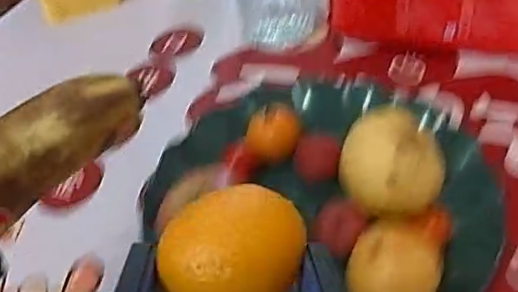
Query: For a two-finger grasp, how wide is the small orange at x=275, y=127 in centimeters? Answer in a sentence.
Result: The breadth of the small orange at x=275, y=127 is about 4.2 centimeters.
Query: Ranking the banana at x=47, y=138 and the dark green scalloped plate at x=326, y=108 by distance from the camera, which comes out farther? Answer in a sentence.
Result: Checking the banana at x=47, y=138 against the dark green scalloped plate at x=326, y=108, the farther from the camera turns out to be the dark green scalloped plate.
